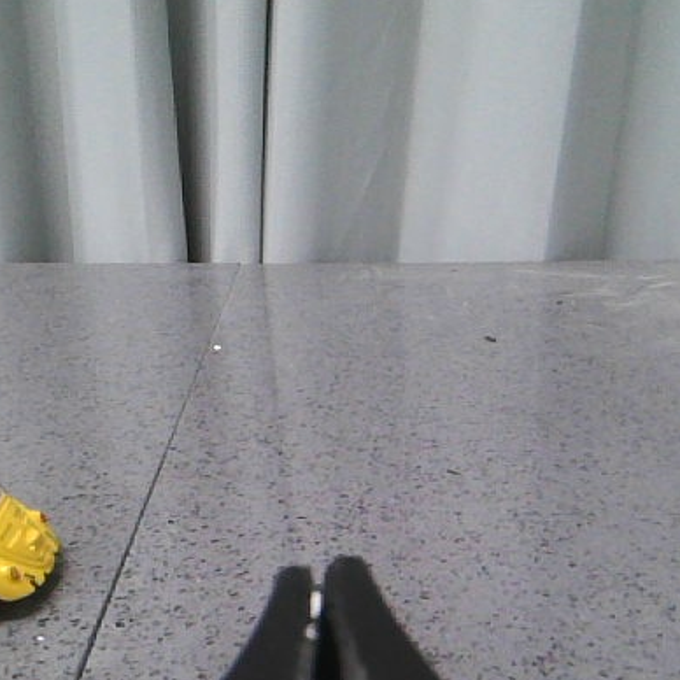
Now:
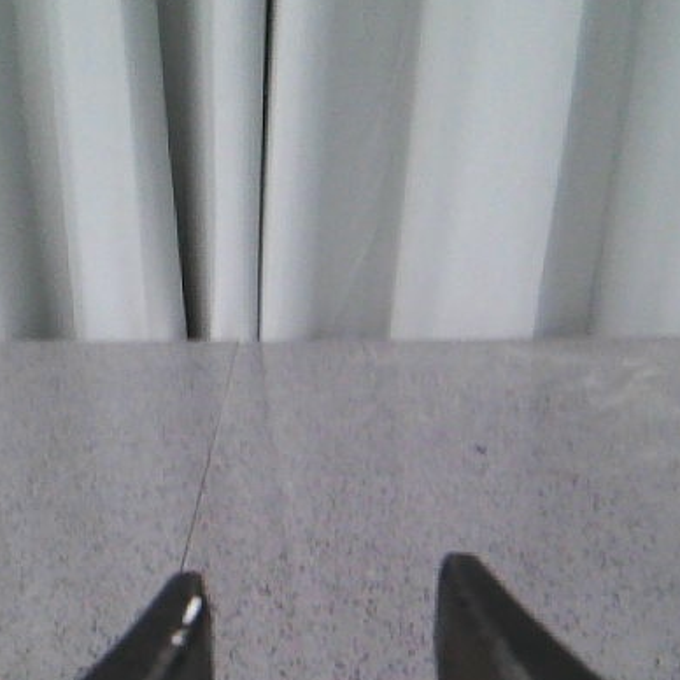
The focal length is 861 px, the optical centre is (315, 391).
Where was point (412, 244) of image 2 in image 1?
[420, 164]
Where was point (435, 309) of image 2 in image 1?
[443, 233]
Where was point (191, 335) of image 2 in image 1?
[193, 260]
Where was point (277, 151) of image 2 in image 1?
[281, 58]
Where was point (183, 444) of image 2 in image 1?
[181, 335]
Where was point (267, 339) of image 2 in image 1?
[270, 261]
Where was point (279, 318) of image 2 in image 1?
[282, 243]
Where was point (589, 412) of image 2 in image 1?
[604, 313]
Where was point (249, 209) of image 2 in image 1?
[253, 121]
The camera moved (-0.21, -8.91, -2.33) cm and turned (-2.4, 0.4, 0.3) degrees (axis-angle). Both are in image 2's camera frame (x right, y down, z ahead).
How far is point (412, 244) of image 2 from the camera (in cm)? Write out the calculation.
In image 1: (420, 164)
Lens distortion: small
Without the rotation = (420, 164) rotated by (2.4, -0.4, -0.3) degrees = (414, 125)
Disparity in y = 125 - 244 = -119 px
Pixels from centre = 125 - 391 = -266 px
Depth = (focal length * move down - pixels from centre * move ahead) / disparity = (861 * (-8.91) - (-266) * (-2.33)) / (-119) = (-7671.51 - 619.78) / (-119) = -8291.29 / (-119) = 69.7 cm
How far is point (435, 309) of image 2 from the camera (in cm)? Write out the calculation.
In image 1: (443, 233)
Lens distortion: small
Without the rotation = (443, 233) rotated by (2.4, -0.4, -0.3) degrees = (437, 195)
Disparity in y = 195 - 309 = -114 px
Pixels from centre = 195 - 391 = -196 px
Depth = (focal length * move down - pixels from centre * move ahead) / disparity = (861 * (-8.91) - (-196) * (-2.33)) / (-114) = (-7671.51 - 456.68) / (-114) = -8128.19 / (-114) = 71.3 cm
